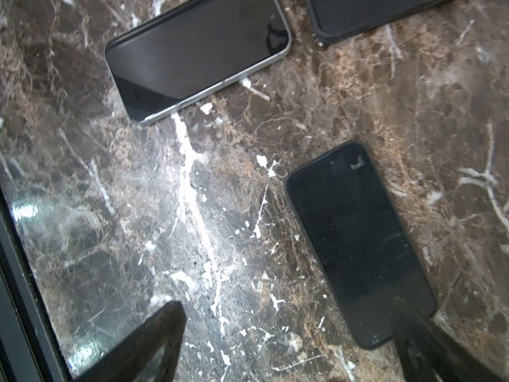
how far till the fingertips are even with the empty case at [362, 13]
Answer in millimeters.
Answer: About 158 mm along the axis.
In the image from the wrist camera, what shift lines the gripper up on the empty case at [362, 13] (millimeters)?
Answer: Shift it 65 mm to the right and 130 mm up.
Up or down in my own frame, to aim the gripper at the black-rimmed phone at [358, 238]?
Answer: To aim directly at the black-rimmed phone at [358, 238], the end effector must shift, in its own frame, down.
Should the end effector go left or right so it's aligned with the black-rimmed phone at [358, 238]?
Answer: From what I can see, right.
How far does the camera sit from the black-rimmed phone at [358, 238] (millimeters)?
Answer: 171 mm.
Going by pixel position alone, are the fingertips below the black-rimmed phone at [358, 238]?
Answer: Yes.
